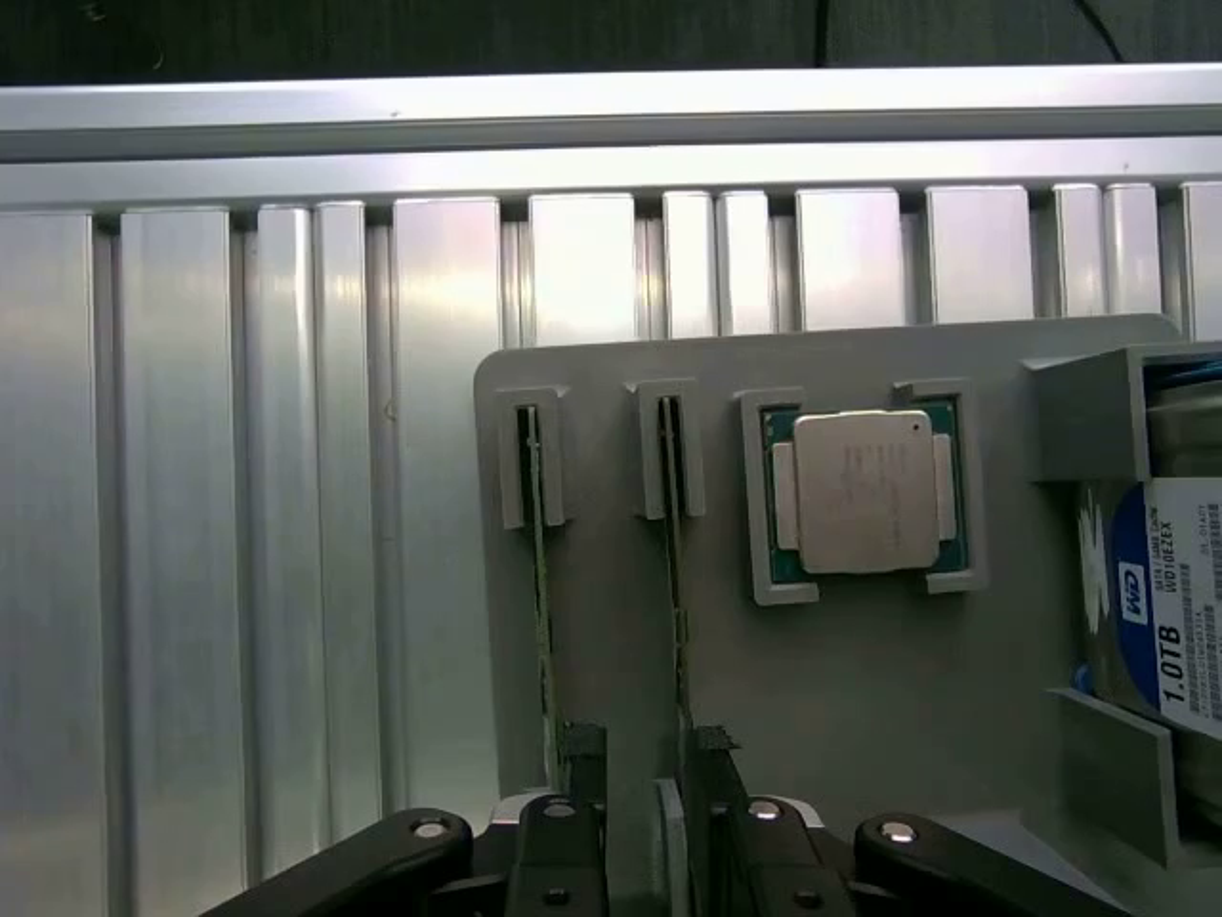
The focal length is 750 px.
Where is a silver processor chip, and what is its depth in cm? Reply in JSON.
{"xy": [863, 463], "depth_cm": 20.0}
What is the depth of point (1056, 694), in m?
0.21
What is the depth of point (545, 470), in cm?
19.0
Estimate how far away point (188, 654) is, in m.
0.22
